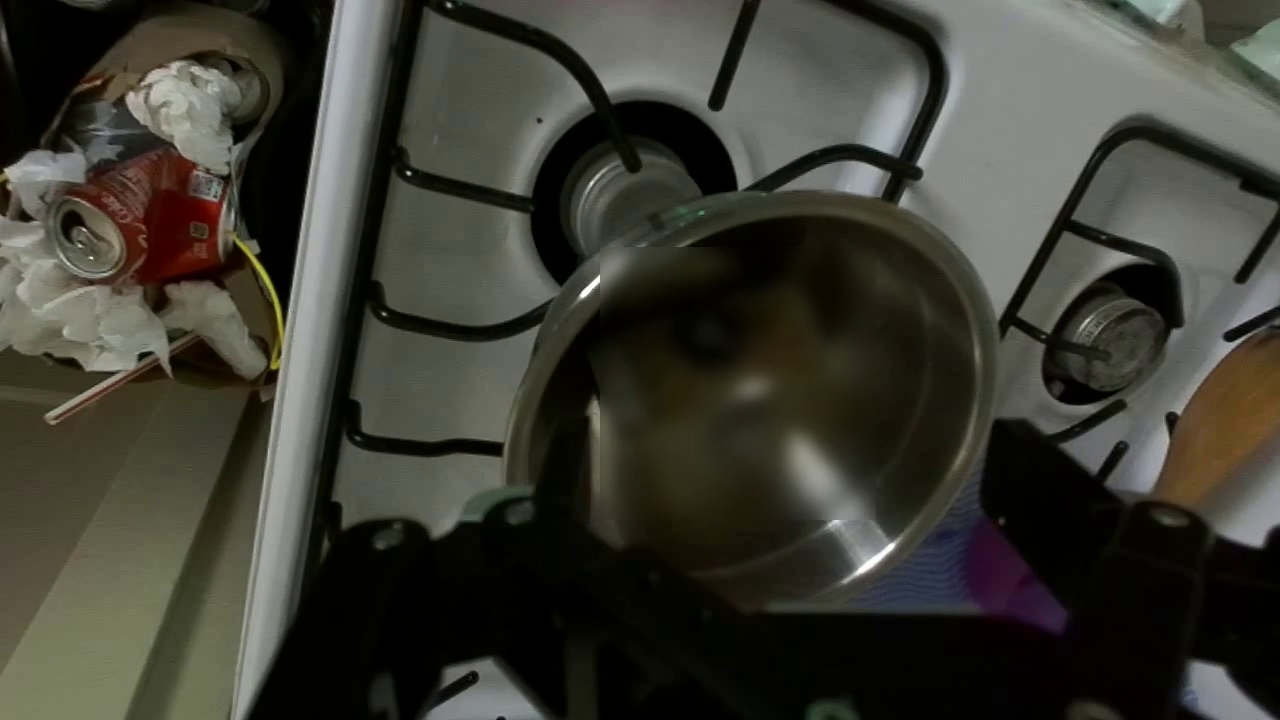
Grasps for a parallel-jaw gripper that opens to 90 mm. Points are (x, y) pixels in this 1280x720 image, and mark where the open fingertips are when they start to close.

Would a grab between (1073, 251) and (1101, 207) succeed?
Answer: Yes

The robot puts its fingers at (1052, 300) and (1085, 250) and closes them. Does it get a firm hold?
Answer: No

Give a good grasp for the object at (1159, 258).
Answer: [[1097, 260], [1128, 213]]

